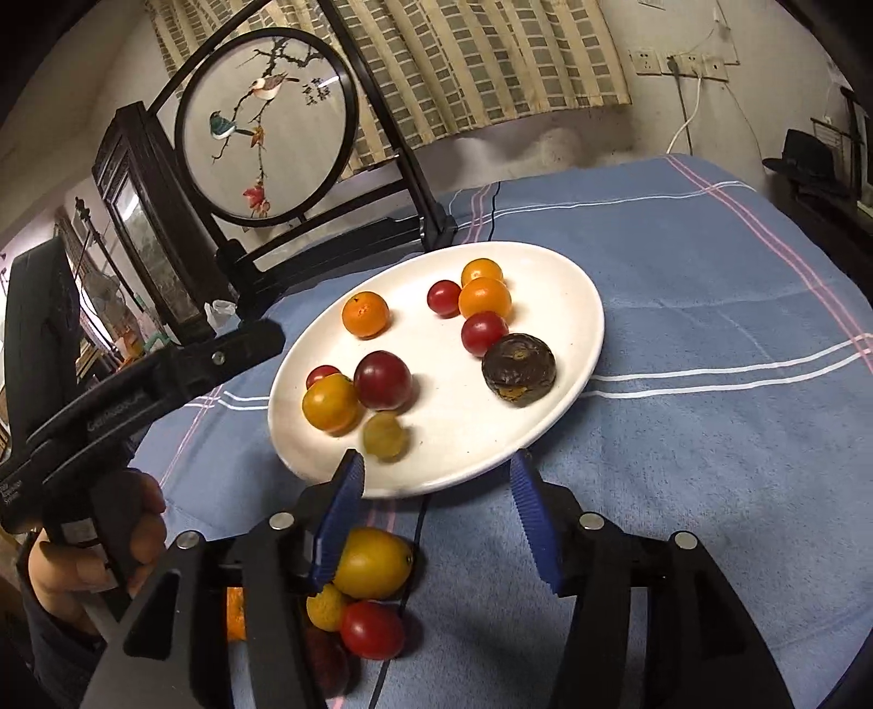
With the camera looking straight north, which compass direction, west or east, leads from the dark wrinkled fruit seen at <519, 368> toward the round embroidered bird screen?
west
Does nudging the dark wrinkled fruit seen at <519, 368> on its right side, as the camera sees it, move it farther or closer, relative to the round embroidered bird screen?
closer
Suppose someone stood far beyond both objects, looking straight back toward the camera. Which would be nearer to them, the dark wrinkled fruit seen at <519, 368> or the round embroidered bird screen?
the round embroidered bird screen
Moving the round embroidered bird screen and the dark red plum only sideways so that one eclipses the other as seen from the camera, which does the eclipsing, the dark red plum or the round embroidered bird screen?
the dark red plum
